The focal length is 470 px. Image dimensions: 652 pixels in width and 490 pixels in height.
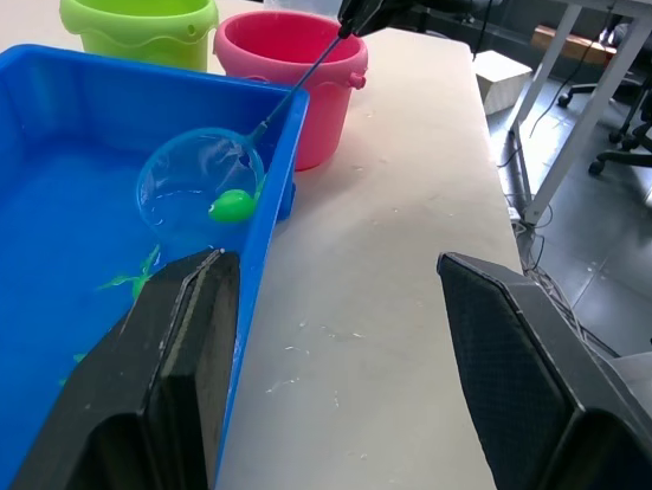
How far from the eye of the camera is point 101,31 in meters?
0.303

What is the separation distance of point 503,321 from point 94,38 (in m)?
0.337

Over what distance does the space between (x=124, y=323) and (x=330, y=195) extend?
26.8 cm

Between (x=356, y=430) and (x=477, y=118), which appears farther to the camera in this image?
(x=477, y=118)

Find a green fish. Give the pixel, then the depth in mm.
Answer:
(231,205), 245 mm

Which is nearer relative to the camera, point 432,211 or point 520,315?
point 520,315

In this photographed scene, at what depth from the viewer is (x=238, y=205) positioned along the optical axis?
0.807 ft

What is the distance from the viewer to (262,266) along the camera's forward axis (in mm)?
141

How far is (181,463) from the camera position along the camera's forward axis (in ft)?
0.198

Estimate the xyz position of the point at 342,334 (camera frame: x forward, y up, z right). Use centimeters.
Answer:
(23.0, -4.4, 0.8)

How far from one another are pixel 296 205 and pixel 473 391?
0.236 metres

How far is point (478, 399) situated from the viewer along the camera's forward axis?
77mm

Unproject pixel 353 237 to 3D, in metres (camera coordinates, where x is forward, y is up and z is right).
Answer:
(0.294, 0.005, 0.017)

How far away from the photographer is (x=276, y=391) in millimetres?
198

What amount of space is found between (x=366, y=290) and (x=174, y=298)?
19.6 centimetres

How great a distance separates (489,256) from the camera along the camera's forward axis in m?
0.300

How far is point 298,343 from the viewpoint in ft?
0.724

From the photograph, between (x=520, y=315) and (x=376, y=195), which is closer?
(x=520, y=315)
